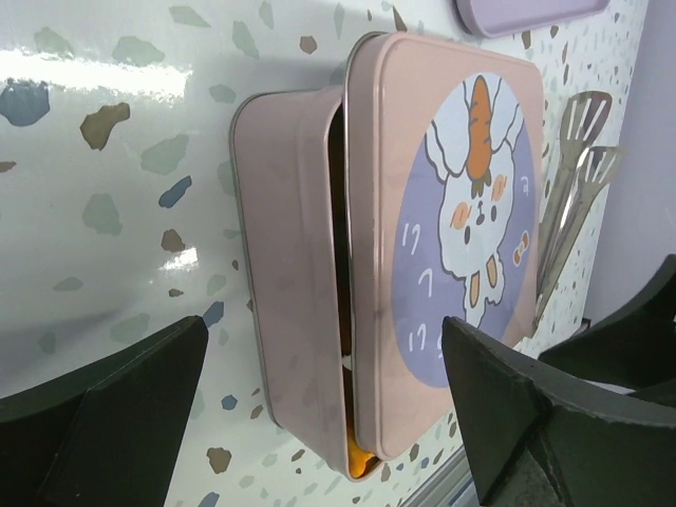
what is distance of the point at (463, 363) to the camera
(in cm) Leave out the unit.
12.3
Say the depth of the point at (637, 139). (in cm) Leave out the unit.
64.8
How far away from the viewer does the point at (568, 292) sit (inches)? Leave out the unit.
24.7
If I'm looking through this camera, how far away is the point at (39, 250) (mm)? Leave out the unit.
134
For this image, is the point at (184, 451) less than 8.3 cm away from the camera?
No
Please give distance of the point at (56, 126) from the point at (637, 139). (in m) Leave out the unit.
0.775
